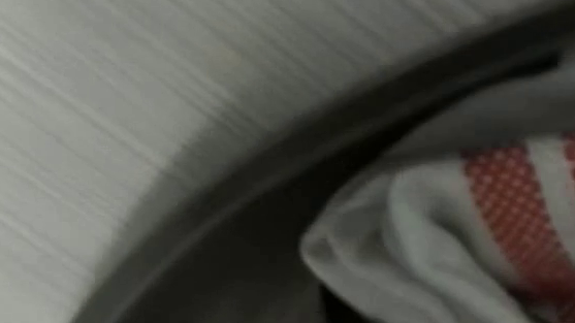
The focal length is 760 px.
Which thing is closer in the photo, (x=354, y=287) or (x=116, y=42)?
(x=354, y=287)

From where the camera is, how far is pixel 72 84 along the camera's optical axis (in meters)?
0.163

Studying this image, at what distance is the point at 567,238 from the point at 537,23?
3.7 centimetres

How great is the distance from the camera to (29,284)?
19.4 centimetres

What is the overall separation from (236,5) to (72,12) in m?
0.035

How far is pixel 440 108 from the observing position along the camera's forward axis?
5.68 inches

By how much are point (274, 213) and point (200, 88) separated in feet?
0.100

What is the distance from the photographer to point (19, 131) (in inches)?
6.75

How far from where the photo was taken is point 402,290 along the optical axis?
130 millimetres

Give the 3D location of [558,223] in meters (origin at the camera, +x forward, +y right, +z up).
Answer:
(0.129, 0.046, -0.011)

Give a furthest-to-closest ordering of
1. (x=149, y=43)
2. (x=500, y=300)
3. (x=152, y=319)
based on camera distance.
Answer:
(x=152, y=319) > (x=149, y=43) > (x=500, y=300)

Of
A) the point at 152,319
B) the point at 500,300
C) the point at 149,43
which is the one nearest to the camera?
the point at 500,300

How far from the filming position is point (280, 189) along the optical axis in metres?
0.158

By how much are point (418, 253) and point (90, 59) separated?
7.9 cm

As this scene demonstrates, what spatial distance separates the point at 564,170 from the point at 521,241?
1.4cm

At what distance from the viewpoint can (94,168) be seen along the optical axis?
172 mm

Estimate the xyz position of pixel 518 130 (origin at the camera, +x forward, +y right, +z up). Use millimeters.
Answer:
(136, 41, 5)

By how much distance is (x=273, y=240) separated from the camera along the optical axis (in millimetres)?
166

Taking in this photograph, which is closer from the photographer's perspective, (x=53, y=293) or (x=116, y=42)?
(x=116, y=42)

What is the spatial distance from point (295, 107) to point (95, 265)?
0.069 m

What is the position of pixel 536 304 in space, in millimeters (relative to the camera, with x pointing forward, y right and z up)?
(138, 45, -26)

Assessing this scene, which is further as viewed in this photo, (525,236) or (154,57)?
(154,57)

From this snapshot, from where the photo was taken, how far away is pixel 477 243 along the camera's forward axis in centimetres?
13.4
